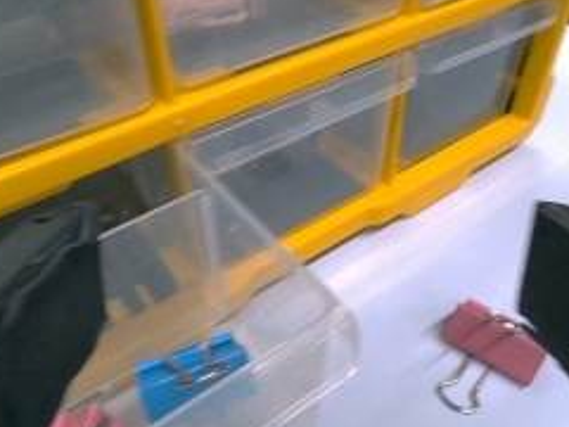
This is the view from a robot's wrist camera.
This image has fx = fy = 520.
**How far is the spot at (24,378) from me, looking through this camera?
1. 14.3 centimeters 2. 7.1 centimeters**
2

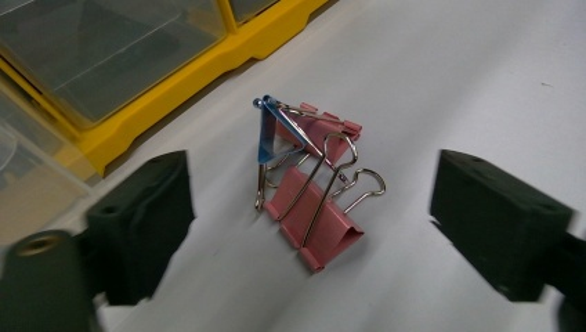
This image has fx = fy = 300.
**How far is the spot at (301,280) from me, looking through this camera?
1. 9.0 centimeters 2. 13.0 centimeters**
2

